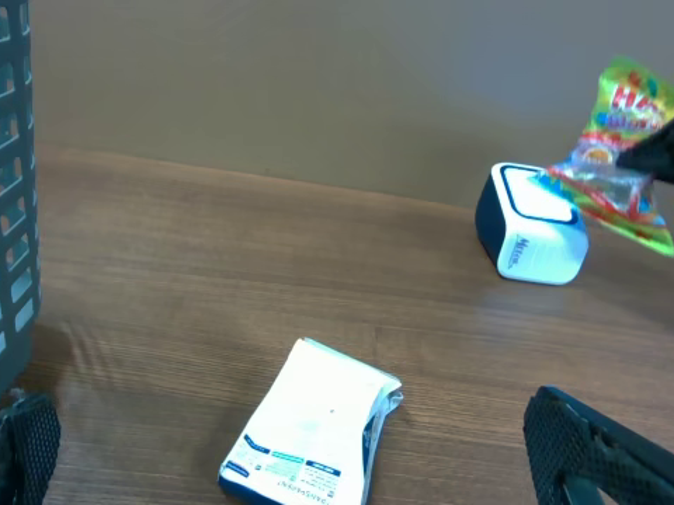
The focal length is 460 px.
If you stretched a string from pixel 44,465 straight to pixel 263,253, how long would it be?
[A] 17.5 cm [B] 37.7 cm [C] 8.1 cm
B

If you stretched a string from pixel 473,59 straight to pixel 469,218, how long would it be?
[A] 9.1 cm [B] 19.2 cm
B

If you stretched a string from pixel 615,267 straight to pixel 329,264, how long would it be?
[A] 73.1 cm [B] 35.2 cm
B

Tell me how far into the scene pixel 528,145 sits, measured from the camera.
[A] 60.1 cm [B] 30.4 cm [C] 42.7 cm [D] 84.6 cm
A

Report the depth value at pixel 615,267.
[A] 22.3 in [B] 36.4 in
A

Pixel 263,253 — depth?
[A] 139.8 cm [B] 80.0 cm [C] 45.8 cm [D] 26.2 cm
C

